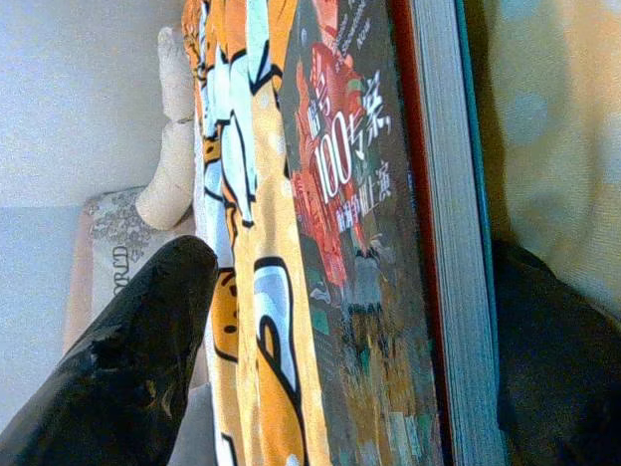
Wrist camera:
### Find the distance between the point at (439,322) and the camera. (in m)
0.075 metres

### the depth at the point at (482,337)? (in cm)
7.5 centimetres

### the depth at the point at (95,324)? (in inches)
2.6 inches

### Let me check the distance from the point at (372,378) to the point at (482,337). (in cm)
4.3 centimetres

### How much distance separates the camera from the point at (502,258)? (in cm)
8.5 centimetres

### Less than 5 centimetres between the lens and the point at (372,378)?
no

